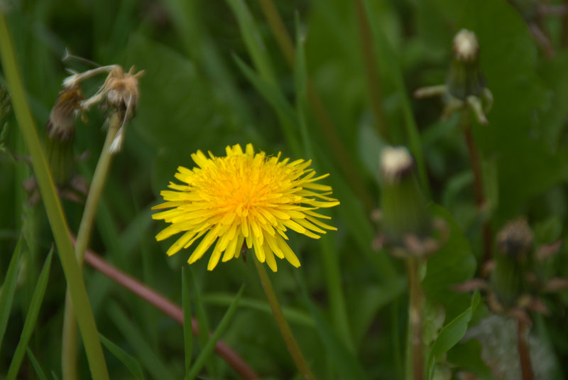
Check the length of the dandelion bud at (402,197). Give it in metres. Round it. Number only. 0.02
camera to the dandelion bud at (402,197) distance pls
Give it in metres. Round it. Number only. 0.17
